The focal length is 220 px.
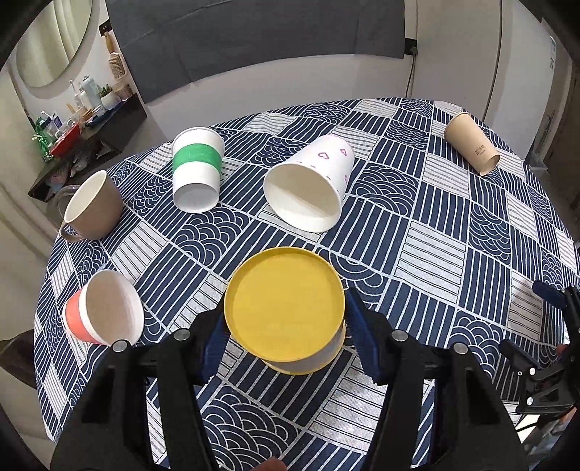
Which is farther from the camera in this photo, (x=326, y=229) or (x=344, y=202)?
(x=344, y=202)

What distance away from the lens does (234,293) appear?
9.9 centimetres

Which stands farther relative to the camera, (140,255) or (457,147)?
(457,147)

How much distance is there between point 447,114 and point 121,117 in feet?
3.341

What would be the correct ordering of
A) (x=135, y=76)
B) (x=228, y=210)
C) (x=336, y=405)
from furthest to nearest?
1. (x=135, y=76)
2. (x=228, y=210)
3. (x=336, y=405)

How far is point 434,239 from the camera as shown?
0.645 ft

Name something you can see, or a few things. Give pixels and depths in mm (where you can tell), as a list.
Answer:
- green-banded cup (196,169): 216 mm
- tan paper cup (471,143)
- brown mug (92,207)
- heart-print cup (308,183): 185 mm
- yellow-rimmed cup (286,308): 93 mm
- orange-banded cup (103,310): 138 mm

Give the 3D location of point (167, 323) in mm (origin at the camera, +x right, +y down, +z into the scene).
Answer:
(-116, 84, 180)

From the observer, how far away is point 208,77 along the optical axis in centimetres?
68.0

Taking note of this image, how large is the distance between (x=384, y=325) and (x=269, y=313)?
0.049 metres

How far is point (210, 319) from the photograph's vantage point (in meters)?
0.088

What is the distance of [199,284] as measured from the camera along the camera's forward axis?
0.201 metres

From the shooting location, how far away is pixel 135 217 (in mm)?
269

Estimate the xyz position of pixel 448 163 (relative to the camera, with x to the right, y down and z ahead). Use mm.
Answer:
(236, -108, 257)

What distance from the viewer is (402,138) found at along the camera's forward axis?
0.299 meters

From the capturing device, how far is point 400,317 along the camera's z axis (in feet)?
0.532

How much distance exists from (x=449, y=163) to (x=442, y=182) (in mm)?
53

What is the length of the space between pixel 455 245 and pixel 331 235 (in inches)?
5.44
